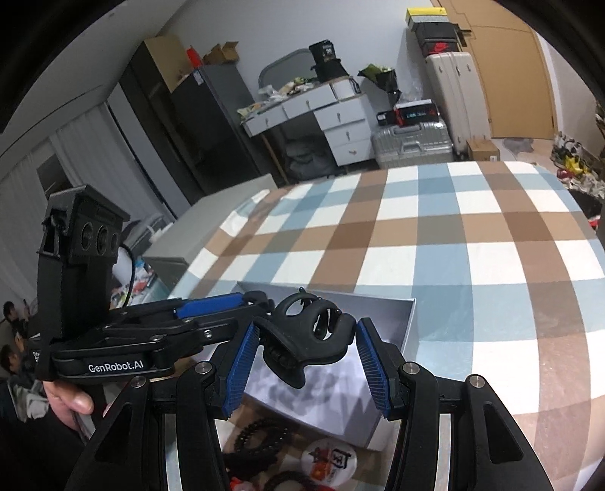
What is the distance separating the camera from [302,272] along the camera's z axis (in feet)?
1.03

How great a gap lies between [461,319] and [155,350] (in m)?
0.22

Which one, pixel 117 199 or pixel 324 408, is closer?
pixel 324 408

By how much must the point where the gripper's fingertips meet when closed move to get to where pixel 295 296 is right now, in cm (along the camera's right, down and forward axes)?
(-0.8, -1.7, 0.2)

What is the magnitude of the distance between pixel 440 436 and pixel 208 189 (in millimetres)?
2746

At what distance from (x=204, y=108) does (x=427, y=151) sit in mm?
1784

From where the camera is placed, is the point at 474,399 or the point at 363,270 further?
the point at 363,270

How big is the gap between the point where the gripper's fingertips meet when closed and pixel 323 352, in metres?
0.03

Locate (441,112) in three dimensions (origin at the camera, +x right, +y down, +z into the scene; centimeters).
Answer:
(89.1, -100.4, 113.0)

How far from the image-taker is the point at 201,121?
166.2 centimetres

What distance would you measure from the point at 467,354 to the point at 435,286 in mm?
81

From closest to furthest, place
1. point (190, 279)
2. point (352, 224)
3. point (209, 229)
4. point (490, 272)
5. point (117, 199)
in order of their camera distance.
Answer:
point (490, 272), point (352, 224), point (190, 279), point (209, 229), point (117, 199)

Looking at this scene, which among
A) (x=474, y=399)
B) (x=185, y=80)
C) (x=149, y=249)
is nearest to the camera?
(x=474, y=399)

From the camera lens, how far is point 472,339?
0.495 feet

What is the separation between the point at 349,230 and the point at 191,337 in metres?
0.28

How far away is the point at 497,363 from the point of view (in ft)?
0.41

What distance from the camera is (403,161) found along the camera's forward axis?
1176mm

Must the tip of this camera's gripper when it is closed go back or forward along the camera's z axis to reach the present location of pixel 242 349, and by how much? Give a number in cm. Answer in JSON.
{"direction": "back", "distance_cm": 4.1}

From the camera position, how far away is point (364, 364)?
97mm

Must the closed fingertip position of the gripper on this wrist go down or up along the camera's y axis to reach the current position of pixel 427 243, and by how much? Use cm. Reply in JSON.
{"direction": "up", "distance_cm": 6.0}

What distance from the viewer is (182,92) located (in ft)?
4.78

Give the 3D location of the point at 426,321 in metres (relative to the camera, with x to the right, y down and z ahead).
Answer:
(0.106, 0.053, 0.186)

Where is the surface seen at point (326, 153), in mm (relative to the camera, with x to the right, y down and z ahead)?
(149, -884, 1748)

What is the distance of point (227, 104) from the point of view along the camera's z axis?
1.56 metres

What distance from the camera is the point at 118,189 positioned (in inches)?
90.93

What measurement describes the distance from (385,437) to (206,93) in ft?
7.24

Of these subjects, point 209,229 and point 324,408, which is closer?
point 324,408
